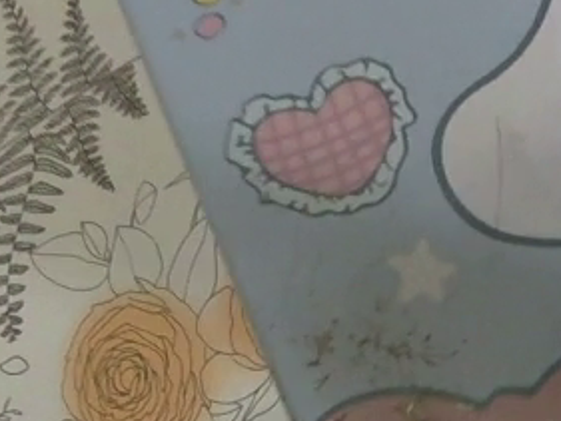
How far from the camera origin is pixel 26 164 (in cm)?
20.4

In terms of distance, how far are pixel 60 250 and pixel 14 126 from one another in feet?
0.129

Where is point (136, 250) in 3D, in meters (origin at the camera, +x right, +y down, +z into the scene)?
(-0.033, 0.009, 0.181)

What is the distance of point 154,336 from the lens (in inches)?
6.85

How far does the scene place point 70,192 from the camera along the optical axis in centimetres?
19.4

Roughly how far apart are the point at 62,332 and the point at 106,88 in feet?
0.199

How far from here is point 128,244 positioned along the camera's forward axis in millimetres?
183

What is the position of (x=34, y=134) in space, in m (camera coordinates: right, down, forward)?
(-0.063, -0.019, 0.204)

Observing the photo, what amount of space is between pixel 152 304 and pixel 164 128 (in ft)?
0.135

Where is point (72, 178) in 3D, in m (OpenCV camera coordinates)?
(-0.051, -0.008, 0.195)

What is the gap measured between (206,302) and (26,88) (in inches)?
3.27

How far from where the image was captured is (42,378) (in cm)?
18.7

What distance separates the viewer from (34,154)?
0.203 metres

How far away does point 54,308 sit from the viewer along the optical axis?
19.0 centimetres

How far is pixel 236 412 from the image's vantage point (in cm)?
16.0

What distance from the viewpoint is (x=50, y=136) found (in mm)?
201
